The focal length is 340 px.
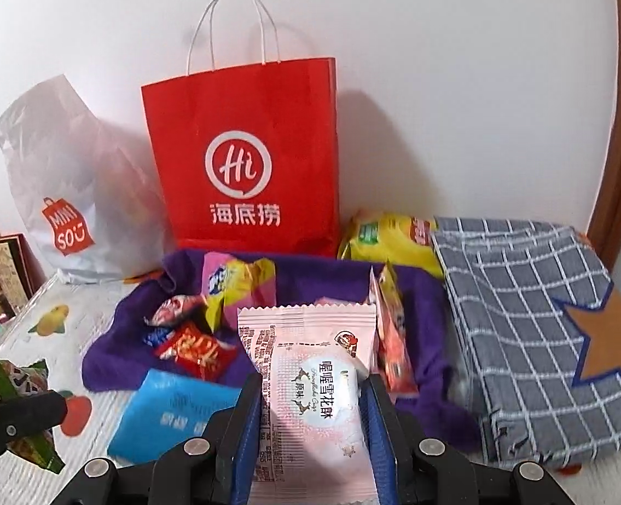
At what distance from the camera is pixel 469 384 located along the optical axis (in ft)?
0.881

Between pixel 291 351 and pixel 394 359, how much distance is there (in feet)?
0.638

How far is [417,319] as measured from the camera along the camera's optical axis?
1.109 feet

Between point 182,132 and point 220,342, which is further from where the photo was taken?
point 182,132

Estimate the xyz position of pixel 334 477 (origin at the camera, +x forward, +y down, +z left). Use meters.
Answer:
(0.088, 0.070, -0.008)

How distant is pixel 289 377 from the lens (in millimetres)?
104

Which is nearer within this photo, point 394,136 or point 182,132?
point 182,132

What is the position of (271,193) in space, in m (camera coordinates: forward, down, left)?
(0.394, -0.071, 0.046)

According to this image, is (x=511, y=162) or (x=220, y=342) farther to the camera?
(x=511, y=162)

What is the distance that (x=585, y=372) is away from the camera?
0.254 m

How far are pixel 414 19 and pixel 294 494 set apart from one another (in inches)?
19.81

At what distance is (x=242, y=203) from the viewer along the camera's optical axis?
40.9 centimetres

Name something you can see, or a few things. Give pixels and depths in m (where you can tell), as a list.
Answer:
- pink snack packet (308, 396): 0.099 m
- blue tissue pack (166, 418): 0.207 m
- green packet (12, 396)
- folded grey checked cloth (538, 330): 0.305 m
- yellow packet (384, 242): 0.432 m

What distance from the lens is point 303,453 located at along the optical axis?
0.091 meters

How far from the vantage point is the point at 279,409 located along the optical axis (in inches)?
3.86

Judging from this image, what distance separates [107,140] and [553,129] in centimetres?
65.2

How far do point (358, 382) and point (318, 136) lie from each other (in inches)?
11.60

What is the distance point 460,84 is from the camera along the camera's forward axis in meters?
0.400
